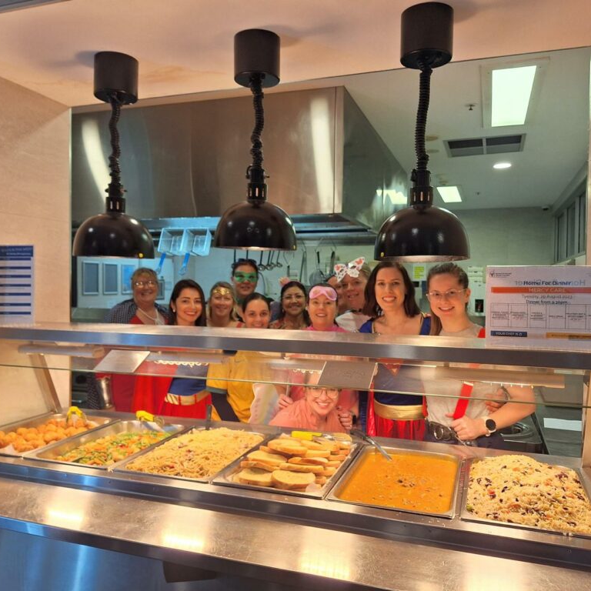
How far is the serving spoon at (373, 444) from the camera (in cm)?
200.8
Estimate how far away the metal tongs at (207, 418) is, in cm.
223.8
